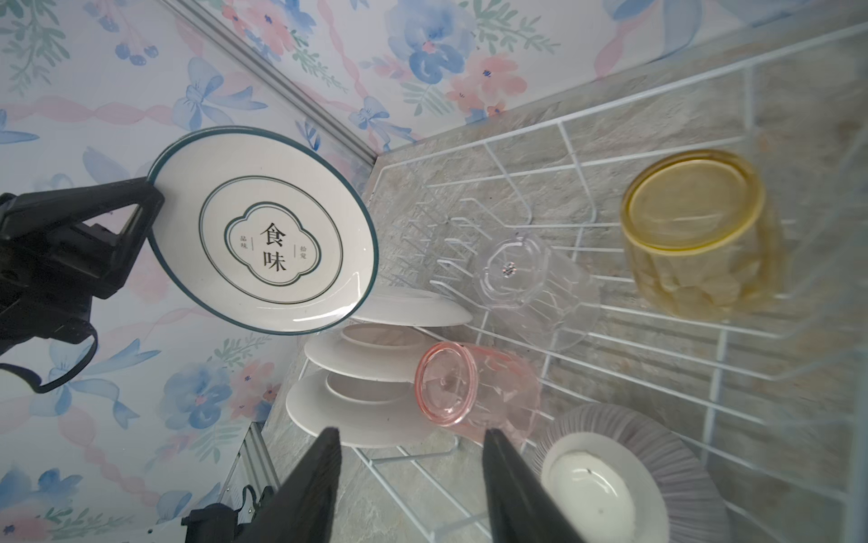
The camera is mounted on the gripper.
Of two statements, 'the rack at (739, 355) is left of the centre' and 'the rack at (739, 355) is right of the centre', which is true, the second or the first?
the second
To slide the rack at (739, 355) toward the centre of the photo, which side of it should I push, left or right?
right
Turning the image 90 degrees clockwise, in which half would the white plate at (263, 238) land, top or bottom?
top
